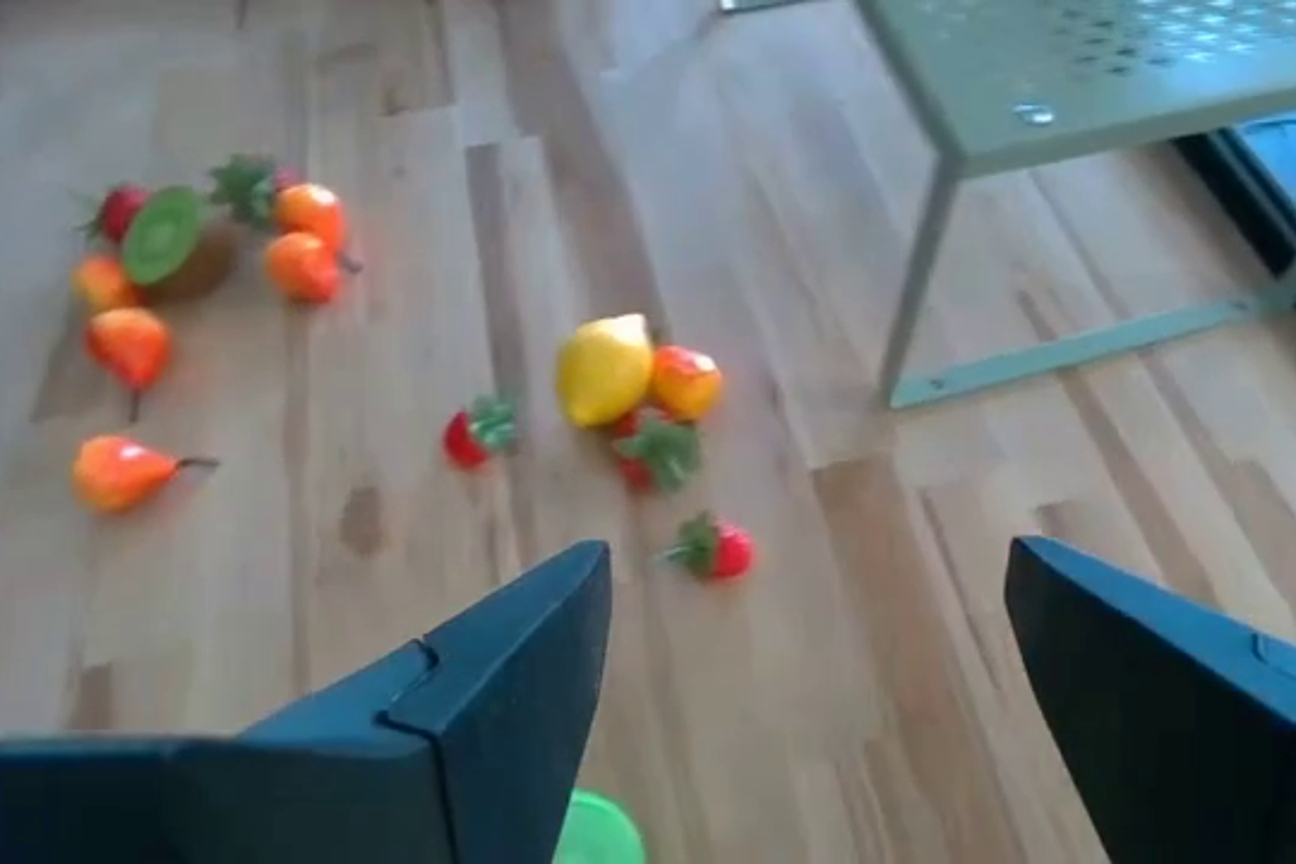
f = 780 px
the yellow lemon_width (mm) = 41
